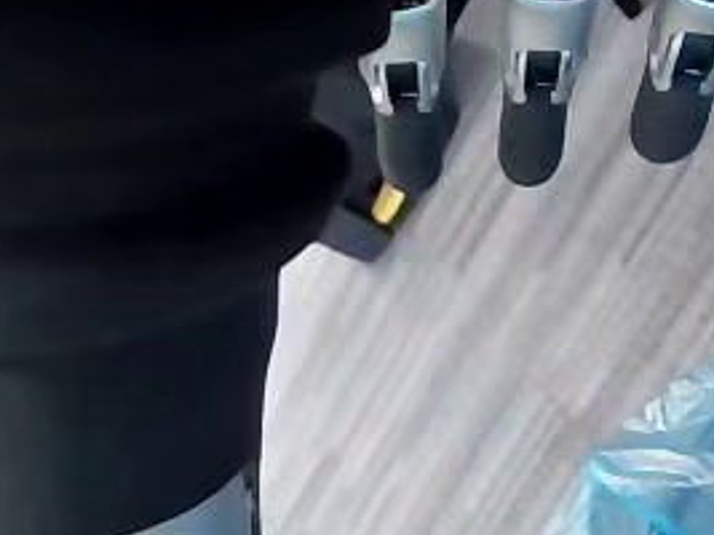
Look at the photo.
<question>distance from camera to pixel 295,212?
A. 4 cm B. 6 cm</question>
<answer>B.</answer>
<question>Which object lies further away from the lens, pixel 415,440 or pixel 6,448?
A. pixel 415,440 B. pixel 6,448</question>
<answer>A.</answer>
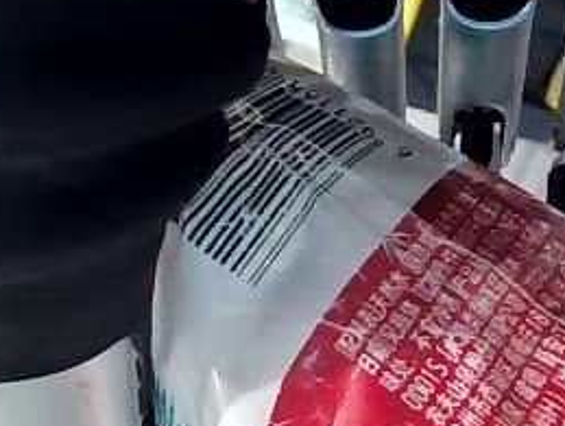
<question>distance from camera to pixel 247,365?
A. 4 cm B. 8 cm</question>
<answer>B.</answer>
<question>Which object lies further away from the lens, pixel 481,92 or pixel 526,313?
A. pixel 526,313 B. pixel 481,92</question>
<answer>B.</answer>
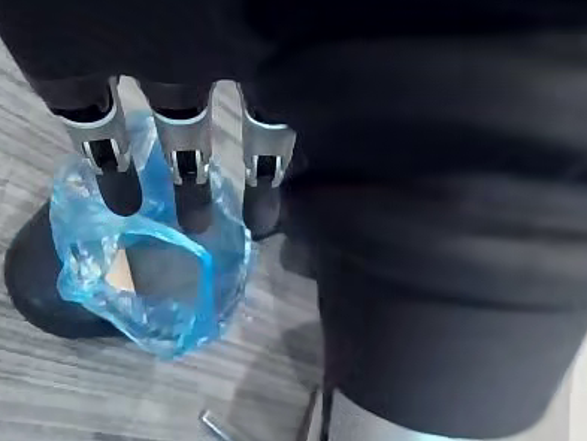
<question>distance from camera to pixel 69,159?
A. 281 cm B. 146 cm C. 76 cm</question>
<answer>C.</answer>
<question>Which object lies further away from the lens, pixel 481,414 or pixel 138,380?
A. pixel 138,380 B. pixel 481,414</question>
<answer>A.</answer>
